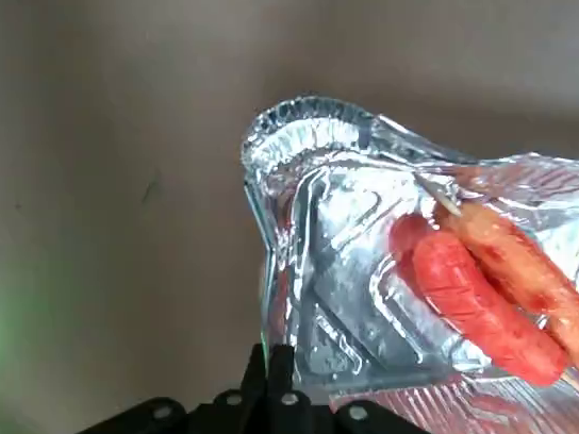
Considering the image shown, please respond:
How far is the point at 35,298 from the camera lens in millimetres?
289

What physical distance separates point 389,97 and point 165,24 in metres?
0.106

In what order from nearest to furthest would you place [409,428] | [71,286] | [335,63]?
[409,428]
[335,63]
[71,286]

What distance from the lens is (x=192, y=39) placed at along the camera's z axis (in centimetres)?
19.0

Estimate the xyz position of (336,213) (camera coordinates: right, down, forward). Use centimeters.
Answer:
(2.0, -0.2, 17.9)

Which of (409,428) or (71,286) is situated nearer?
(409,428)

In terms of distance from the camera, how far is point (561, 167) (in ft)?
0.592

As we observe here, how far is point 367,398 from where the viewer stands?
0.588 ft

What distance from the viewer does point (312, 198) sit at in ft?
0.575

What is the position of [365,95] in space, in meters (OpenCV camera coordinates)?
(0.036, -0.057, 0.195)

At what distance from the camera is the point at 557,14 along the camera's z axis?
0.170m

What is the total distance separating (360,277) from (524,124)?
0.107 metres

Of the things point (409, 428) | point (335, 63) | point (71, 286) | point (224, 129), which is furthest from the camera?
point (71, 286)

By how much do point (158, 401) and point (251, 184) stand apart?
0.303ft

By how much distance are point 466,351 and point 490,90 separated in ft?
0.393

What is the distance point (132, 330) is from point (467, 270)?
0.772 feet

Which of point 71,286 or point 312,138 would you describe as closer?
point 312,138

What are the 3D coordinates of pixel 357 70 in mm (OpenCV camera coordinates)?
(31, -67, 190)

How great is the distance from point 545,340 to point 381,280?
0.238ft

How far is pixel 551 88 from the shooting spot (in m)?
0.185

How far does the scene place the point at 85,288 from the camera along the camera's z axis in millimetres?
283

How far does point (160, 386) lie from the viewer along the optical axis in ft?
1.062
